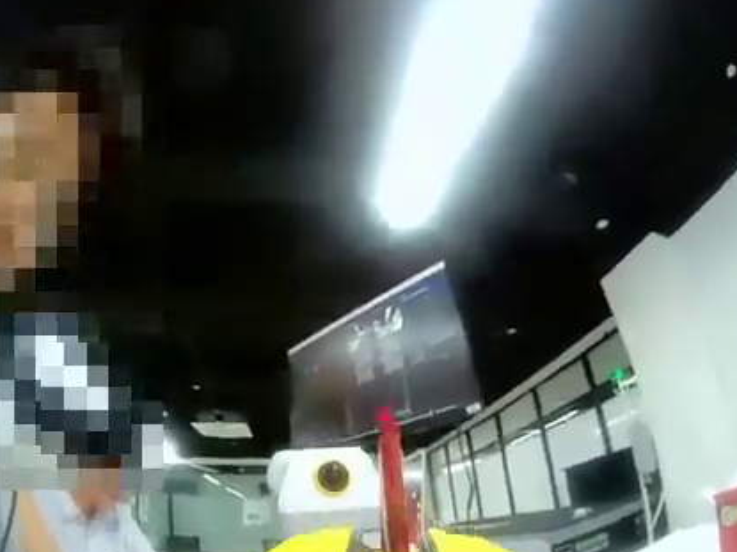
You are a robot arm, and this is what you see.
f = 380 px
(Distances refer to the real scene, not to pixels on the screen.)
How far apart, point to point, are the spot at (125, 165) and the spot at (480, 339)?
~3.32 meters
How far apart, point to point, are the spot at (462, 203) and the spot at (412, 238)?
~0.42 meters
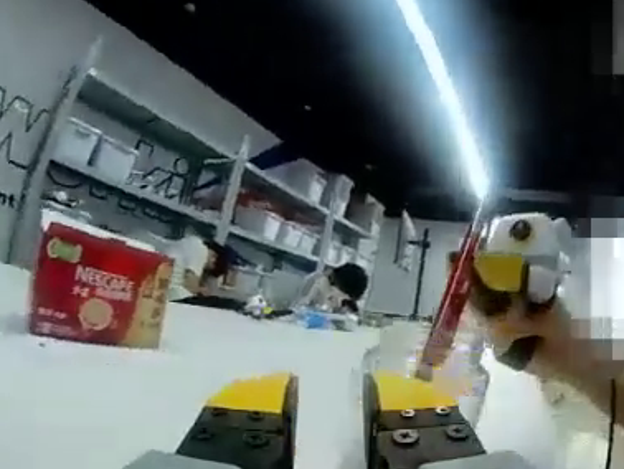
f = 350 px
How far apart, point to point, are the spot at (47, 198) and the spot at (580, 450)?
~2.39 meters
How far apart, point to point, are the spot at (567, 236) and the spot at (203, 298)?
~2.11 meters
